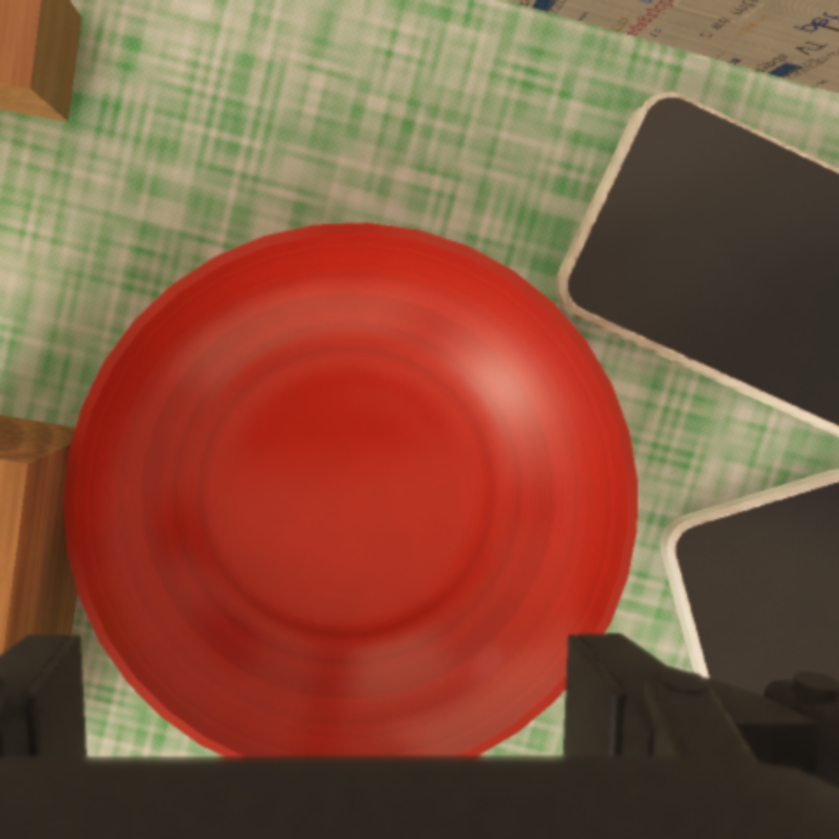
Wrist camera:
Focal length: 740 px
**What distance separates the block @ <2, 53> from the camera?**
approx. 20cm

**The block @ <2, 53>, relative to the gripper: left side or right side?**
left

**Looking down the gripper's axis, how far ahead of the tips is the phone @ <778, 582>?**
approx. 14cm

**Estimate how far the bowl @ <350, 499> sits to the left or right of the gripper tips.**
right 1cm

**State the lateral offset of the phone @ <734, 263> with respect to the gripper tips.**
right 13cm

**Which horizontal and vertical shift centers the end effector on the point at <124, 448>?**
left 6cm, up 1cm

**how far do I still have to push forward to be even with the phone @ <734, 263>**
approx. 14cm

